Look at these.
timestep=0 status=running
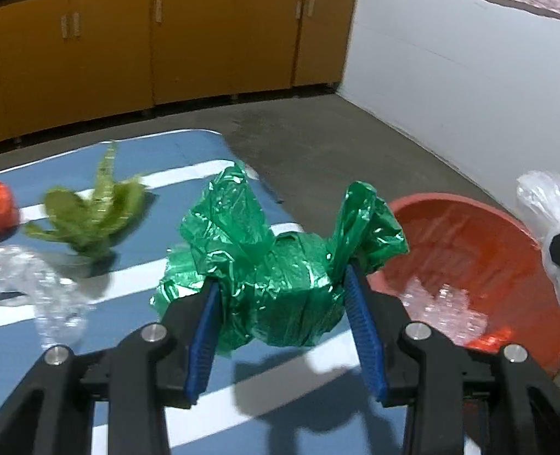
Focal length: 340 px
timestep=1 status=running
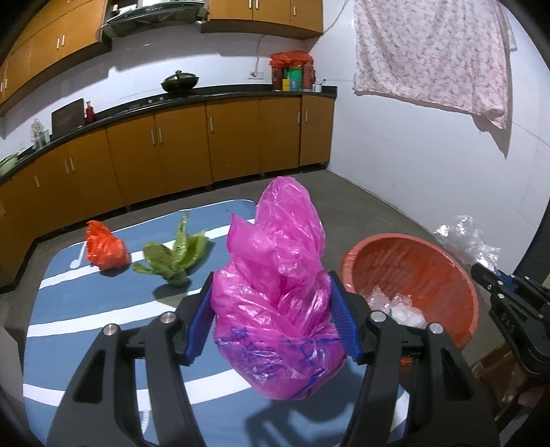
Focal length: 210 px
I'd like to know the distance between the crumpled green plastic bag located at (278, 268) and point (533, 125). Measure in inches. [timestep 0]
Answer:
55.4
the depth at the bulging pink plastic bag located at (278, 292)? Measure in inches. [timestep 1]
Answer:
3.4
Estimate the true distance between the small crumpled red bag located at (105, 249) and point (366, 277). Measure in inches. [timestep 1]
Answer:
20.0
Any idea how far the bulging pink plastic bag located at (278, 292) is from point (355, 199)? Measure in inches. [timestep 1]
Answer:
63.7
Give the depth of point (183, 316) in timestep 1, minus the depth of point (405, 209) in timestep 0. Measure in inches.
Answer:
-12.3
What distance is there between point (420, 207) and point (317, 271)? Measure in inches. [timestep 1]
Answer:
59.7
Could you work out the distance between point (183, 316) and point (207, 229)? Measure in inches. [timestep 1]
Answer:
13.3
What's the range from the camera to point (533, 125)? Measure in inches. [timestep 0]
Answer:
39.8
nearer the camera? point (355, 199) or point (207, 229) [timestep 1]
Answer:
point (207, 229)
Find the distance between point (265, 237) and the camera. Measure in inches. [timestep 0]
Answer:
4.9
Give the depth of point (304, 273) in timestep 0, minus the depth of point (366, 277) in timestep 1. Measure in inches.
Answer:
-11.9
